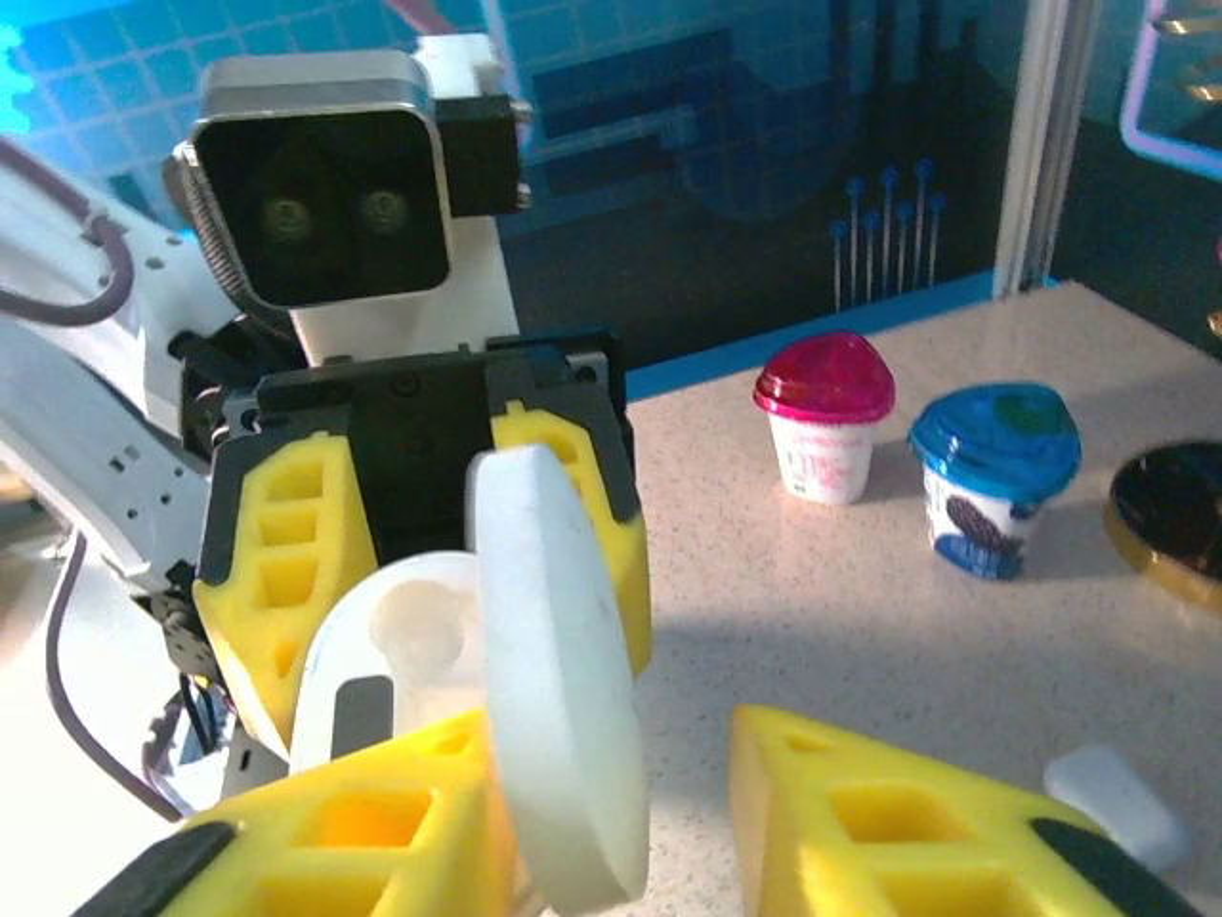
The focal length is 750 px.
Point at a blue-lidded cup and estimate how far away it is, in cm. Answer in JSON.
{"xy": [999, 447], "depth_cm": 45.5}
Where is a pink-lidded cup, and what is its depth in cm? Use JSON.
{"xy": [825, 390], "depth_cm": 53.0}
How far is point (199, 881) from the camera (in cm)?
5.6
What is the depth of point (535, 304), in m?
0.749
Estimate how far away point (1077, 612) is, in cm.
47.0
